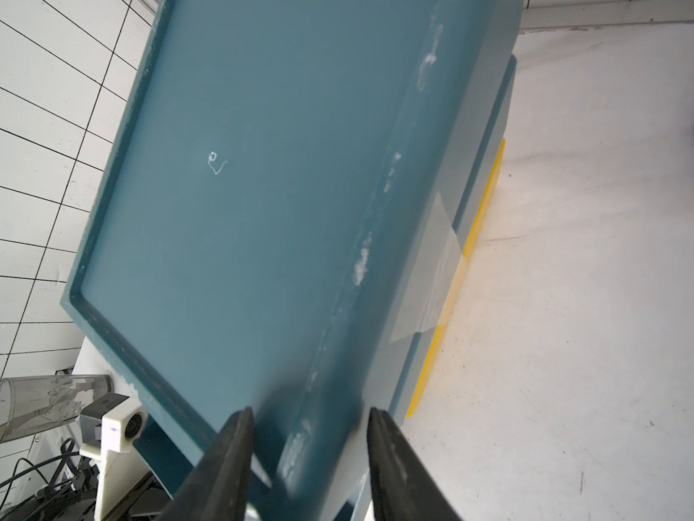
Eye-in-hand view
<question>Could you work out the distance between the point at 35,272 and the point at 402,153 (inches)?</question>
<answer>28.0</answer>
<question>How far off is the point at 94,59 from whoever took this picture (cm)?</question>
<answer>46.0</answer>
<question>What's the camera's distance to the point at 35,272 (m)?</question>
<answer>0.469</answer>
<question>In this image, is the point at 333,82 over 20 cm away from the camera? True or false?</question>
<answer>False.</answer>
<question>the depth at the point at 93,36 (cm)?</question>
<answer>45.0</answer>
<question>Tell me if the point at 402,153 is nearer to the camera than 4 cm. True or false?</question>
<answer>False.</answer>
